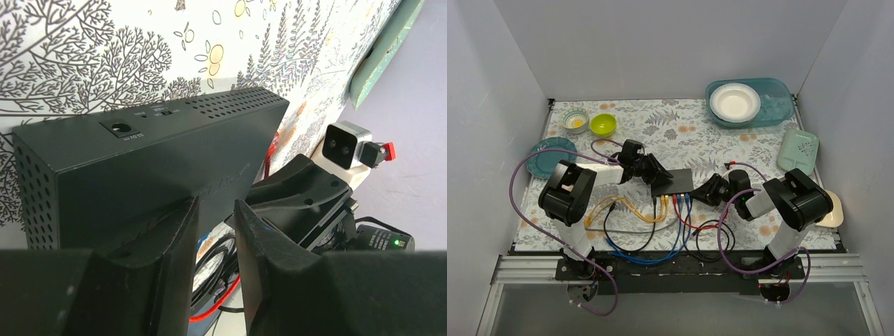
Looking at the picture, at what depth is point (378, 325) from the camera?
2.8cm

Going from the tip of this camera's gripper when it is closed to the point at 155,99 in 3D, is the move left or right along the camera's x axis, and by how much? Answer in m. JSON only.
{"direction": "left", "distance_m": 0.026}

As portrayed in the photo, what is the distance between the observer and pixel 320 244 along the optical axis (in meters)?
0.293

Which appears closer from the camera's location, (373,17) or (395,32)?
(373,17)

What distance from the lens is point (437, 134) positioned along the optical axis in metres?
0.557

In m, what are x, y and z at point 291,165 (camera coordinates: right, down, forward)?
(0.079, -0.005, 0.296)

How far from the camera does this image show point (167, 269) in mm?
56

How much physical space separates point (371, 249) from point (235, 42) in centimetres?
26.1

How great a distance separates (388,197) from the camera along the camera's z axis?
63.6cm

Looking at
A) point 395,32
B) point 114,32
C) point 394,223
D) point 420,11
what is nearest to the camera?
point 114,32

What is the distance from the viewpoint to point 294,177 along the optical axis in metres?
0.284

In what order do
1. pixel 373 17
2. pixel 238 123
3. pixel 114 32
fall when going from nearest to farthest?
1. pixel 114 32
2. pixel 238 123
3. pixel 373 17

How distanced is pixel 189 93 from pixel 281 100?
0.073m

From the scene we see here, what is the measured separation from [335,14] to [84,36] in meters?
0.237

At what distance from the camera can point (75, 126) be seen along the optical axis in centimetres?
8.8

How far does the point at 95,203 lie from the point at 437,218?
28.68 inches

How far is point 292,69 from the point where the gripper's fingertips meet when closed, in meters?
0.147

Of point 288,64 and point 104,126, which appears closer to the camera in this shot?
point 104,126

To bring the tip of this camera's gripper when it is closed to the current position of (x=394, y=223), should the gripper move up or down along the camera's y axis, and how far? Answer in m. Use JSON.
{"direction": "down", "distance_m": 0.106}

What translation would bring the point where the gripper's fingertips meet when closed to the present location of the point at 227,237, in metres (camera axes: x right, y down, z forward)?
(0.014, 0.069, 0.206)

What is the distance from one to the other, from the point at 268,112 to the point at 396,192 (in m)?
0.600

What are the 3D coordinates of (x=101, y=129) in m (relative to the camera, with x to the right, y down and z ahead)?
(-0.039, -0.014, 0.092)

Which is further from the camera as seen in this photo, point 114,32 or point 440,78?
point 440,78

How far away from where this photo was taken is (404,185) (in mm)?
611

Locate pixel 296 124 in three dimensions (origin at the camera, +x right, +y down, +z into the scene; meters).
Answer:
(0.099, -0.058, 0.344)

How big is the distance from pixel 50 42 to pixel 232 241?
370 mm

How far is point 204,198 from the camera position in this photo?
0.521ft
